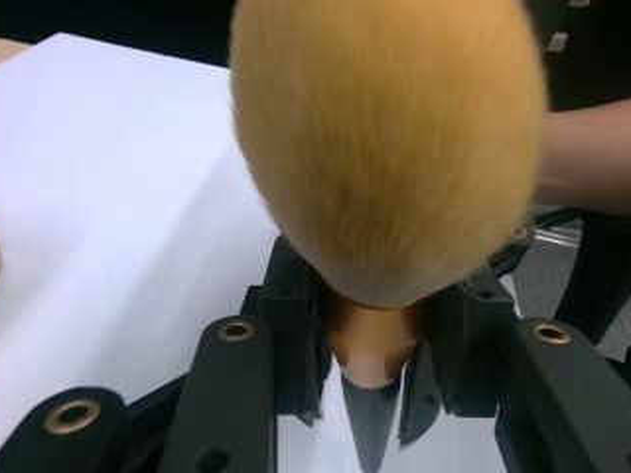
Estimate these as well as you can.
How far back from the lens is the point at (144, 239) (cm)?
Approximately 29.4 cm.

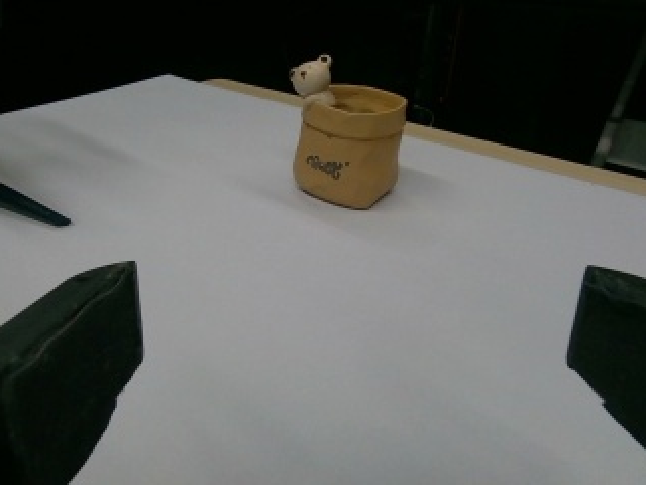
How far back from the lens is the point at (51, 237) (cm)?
Approximately 30.7 cm.

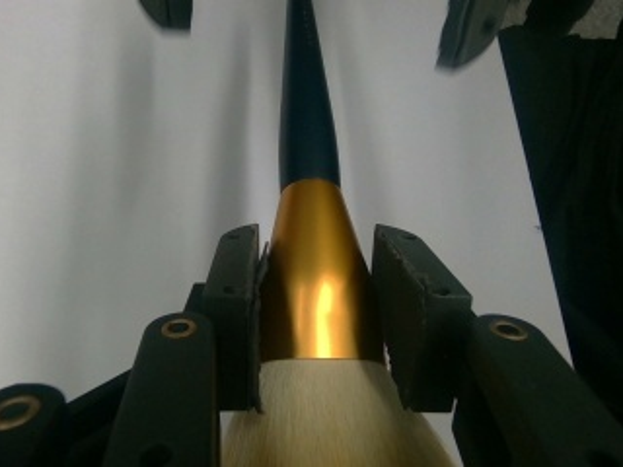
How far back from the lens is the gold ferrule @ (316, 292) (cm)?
Approximately 7.7 cm.

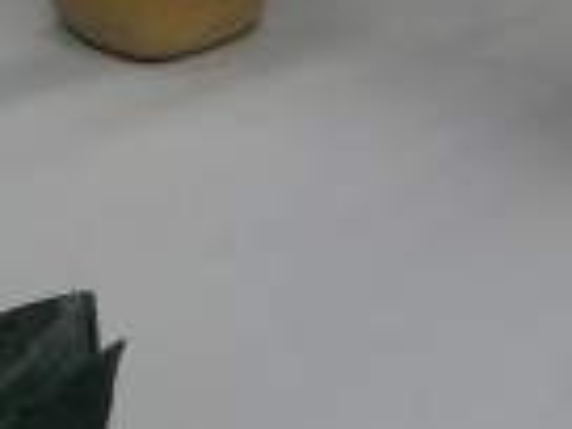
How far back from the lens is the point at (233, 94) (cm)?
Approximately 34.0 cm.

